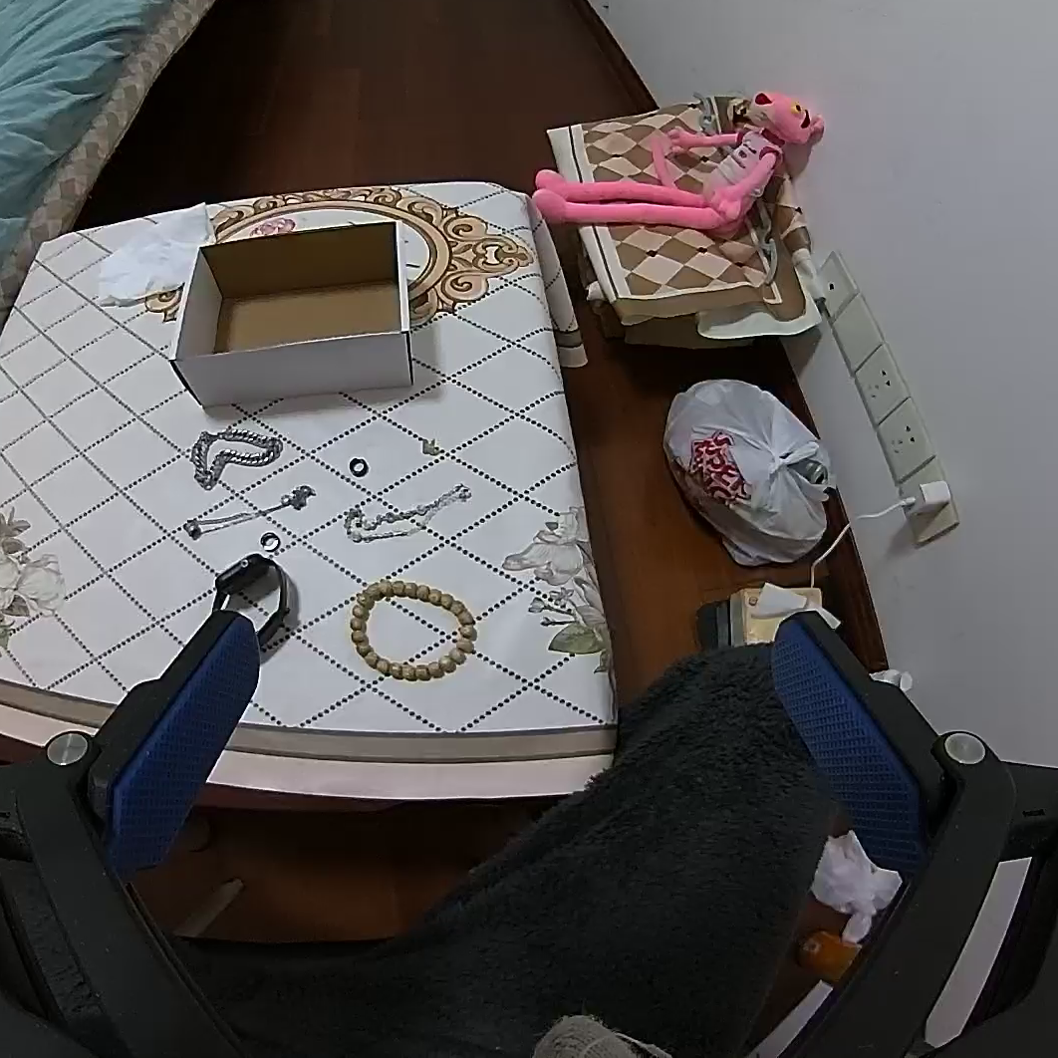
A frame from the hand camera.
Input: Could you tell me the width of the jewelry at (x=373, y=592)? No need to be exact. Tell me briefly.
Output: Looks like 8 cm.
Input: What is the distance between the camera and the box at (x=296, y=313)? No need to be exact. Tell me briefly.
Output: Roughly 51 cm from the viewpoint.
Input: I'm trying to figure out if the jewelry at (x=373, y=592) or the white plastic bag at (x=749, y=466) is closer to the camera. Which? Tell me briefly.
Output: The jewelry, I think.
